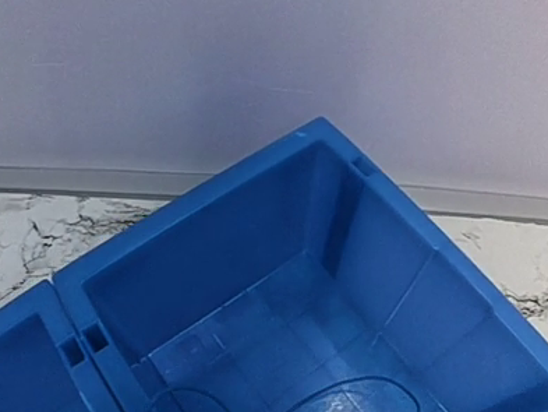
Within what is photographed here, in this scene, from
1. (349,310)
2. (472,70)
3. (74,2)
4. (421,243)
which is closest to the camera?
(421,243)

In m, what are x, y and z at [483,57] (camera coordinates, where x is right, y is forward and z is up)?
(0.122, 0.248, 0.088)

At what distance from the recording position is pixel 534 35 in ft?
0.75

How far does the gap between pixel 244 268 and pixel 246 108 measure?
0.344 feet

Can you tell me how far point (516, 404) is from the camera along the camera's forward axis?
0.628ft

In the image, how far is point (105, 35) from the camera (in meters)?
0.26

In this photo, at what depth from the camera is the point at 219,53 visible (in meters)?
0.27

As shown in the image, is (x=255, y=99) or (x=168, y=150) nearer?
(x=255, y=99)

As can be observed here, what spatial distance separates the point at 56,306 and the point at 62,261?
0.15m

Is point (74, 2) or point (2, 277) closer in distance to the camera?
point (74, 2)

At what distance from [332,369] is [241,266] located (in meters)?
0.08

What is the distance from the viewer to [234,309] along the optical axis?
0.29m

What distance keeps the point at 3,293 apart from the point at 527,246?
391mm

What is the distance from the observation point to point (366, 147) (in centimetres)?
32.8

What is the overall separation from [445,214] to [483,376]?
6.11 inches

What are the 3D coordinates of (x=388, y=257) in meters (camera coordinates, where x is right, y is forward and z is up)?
(0.057, 0.231, -0.026)

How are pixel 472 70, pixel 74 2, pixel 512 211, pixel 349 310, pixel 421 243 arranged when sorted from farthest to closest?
1. pixel 512 211
2. pixel 349 310
3. pixel 472 70
4. pixel 74 2
5. pixel 421 243

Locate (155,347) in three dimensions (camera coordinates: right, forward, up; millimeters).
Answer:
(-73, 273, -85)

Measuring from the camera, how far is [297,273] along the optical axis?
30.4 cm

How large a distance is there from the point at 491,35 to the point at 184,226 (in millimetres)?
195

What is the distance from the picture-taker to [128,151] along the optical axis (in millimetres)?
348

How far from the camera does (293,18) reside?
241 mm

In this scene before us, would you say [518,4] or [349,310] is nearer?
[518,4]
